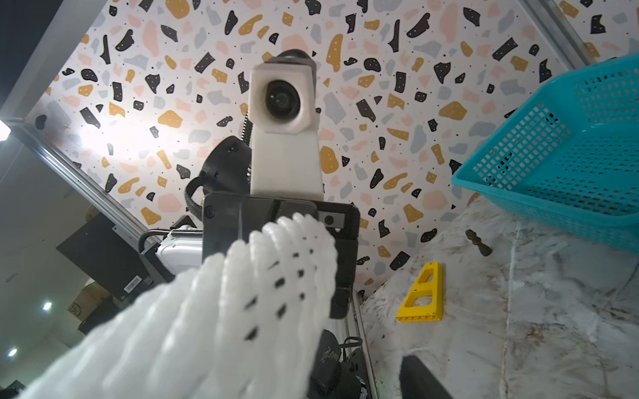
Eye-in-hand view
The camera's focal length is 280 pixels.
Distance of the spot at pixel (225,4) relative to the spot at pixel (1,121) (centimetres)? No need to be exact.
About 56 centimetres
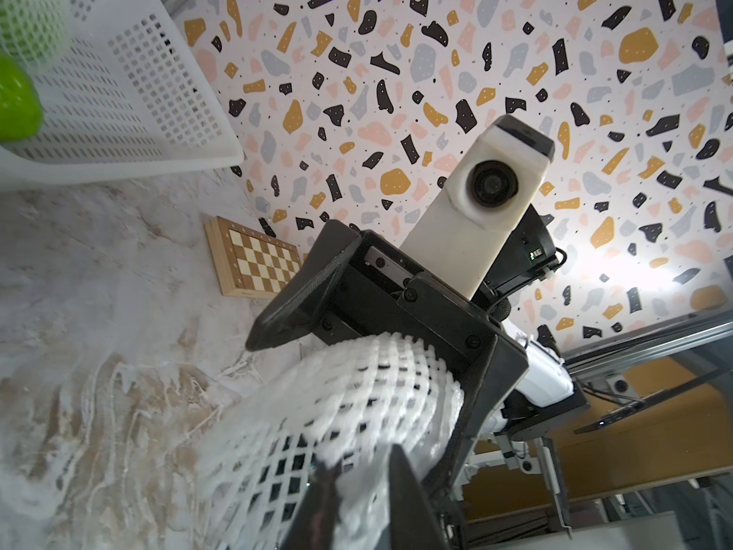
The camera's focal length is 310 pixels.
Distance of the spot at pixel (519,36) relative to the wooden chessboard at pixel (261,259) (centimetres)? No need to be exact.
About 62 centimetres
